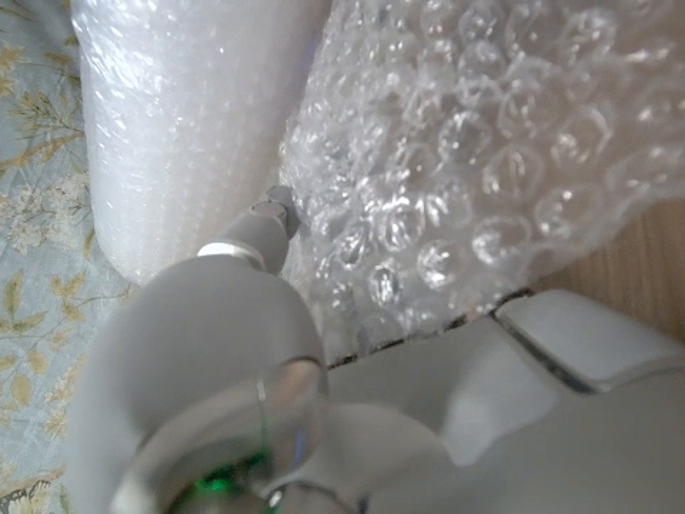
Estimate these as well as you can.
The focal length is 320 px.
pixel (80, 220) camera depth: 17.9 inches
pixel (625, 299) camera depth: 4.8 inches
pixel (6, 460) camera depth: 13.9 inches
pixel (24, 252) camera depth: 17.1 inches
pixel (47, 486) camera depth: 13.6 inches
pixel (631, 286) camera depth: 4.8 inches
